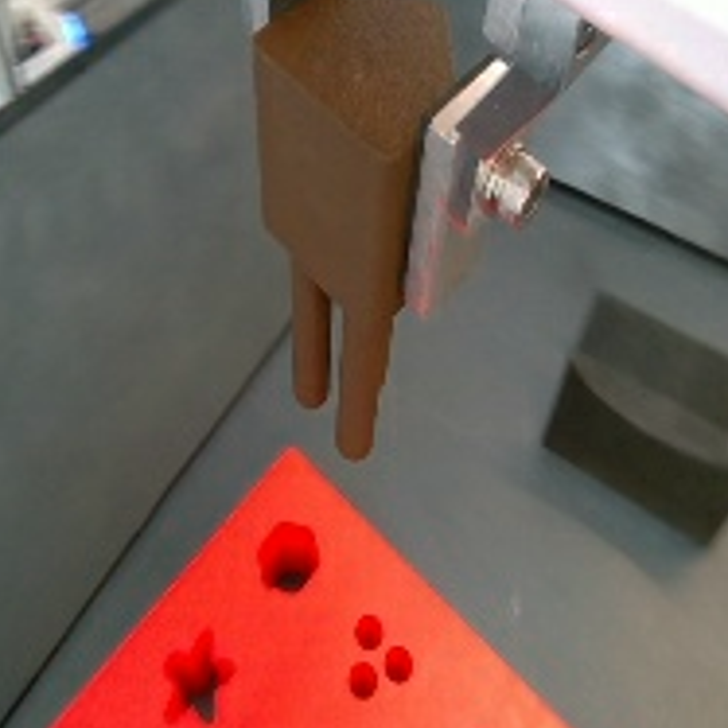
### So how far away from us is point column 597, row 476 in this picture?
Approximately 45.4 centimeters.

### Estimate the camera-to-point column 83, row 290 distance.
That's 39.8 centimeters.

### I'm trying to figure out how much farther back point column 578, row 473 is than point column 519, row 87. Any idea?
The gap is 35.5 centimeters.

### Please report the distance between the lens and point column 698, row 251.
Its depth is about 57.3 centimeters.

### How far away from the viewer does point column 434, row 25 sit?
I'd estimate 13.0 centimeters.

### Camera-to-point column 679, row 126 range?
56.9 centimeters from the camera.

